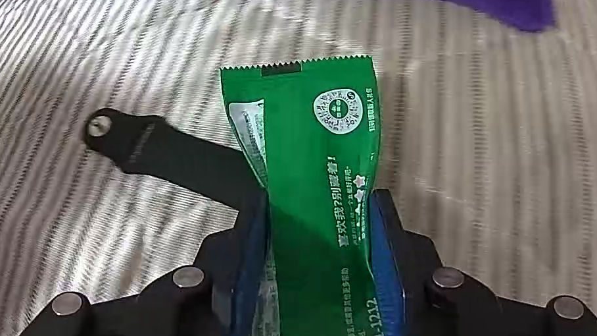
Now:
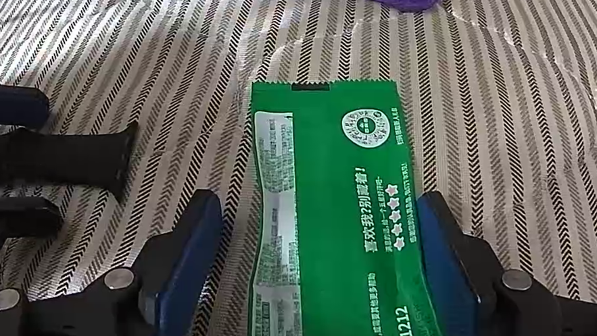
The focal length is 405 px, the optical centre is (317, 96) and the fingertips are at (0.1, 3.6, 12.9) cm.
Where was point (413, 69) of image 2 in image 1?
[523, 88]
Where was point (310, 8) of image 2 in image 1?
[437, 22]
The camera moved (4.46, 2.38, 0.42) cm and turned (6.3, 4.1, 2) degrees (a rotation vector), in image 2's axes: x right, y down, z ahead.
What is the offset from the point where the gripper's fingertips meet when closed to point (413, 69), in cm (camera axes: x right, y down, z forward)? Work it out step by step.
Same point in image 1: (523, 88)
Lens distortion: too large to triangulate
Depth by eye ≈ 16.0 cm
Right of the camera = (x − centre x) × depth / focal length = (413 − 317) × 16.0 / 405 = 3.8 cm
Down from the camera = (y − centre y) × depth / focal length = (69 − 96) × 16.0 / 405 = -1.1 cm
From the fingertips = (right, down, depth) − fingertips = (3.8, -1.1, 16.0) − (0.1, 3.6, 12.9) = (3.7, -4.7, 3.1) cm
If I closed now, would that point be between the fingertips? no
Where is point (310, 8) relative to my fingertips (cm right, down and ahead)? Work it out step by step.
Same point in image 1: (437, 22)
Lens distortion: small
Without the rotation = (437, 22) rotated by (-6.3, -4.1, -2) degrees = (403, 65)
Parallax in x = 403 − 310 = 93 px
Pixels from centre = 403 − 317 = 86 px
Depth = (focal length × move right − pixels from centre × move ahead) / parallax = (405 × 4.46 − 86 × 0.42) / 93 = (1806.3 − 36.12) / 93 = 1770.18 / 93 = 19.0 cm
Right of the camera = (x − centre x) × depth / focal length = (310 − 317) × 19.0 / 405 = -0.3 cm
Down from the camera = (y − centre y) × depth / focal length = (8 − 96) × 19.0 / 405 = -4.1 cm
From the fingertips = (right, down, depth) − fingertips = (-0.3, -4.1, 19.0) − (0.1, 3.6, 12.9) = (-0.4, -7.7, 6.1) cm
If I closed now, would that point be between the fingertips? no
